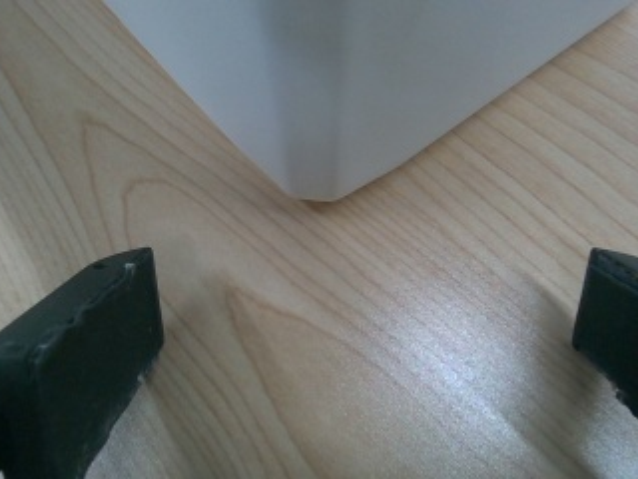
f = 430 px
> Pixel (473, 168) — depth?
11.7 cm.
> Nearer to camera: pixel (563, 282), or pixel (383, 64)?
Pixel (383, 64).
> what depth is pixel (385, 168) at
10.9 cm.
